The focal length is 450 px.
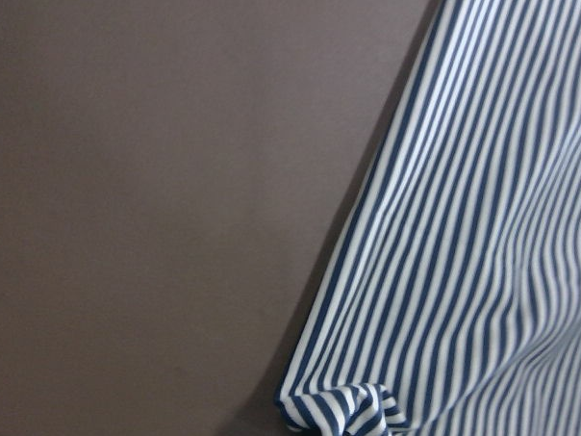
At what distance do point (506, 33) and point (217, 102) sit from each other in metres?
0.175

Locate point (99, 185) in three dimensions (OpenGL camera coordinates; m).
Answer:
(-0.076, 0.013, -0.179)

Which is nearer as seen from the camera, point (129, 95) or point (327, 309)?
point (129, 95)

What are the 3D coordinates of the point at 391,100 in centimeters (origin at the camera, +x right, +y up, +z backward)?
(5.0, 5.9, -22.3)

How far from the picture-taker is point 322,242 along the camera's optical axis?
0.211m

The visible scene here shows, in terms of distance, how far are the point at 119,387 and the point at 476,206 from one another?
0.196 meters

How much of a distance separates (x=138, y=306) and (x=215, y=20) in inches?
4.94

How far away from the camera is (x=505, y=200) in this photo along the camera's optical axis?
9.66 inches

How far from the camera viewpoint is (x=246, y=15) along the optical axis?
0.198 m

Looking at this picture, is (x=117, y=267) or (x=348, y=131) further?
(x=348, y=131)

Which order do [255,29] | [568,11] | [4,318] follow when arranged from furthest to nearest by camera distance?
[568,11] > [255,29] > [4,318]

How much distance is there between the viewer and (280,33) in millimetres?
203

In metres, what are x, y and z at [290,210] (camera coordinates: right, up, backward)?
(0.000, 0.004, -0.205)

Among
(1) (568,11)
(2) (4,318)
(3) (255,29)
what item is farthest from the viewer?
(1) (568,11)

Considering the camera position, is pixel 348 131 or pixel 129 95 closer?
pixel 129 95

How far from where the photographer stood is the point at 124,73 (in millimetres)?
181

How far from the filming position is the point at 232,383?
0.198 meters

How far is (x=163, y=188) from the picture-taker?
0.187 metres

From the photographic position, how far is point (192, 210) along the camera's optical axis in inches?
7.51

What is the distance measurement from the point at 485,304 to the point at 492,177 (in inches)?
2.75

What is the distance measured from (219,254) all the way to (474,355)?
0.145 meters

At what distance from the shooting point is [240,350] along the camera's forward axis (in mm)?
199

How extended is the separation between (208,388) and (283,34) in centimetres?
16.1
